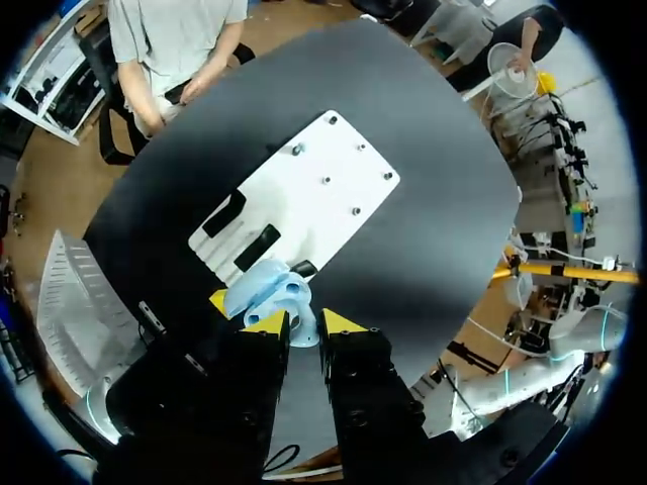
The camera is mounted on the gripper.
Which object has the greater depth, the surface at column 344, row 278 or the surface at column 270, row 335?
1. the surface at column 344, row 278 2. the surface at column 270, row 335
1
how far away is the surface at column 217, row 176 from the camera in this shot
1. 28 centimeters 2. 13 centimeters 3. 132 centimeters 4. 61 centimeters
1
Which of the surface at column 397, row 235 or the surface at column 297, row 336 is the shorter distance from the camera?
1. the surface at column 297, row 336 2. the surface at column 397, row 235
1
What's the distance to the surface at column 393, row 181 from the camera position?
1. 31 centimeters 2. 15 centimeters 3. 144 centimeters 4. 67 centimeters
1
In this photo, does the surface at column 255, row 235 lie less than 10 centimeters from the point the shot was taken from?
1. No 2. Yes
1
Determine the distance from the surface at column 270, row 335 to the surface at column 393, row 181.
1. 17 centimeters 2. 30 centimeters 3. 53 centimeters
2
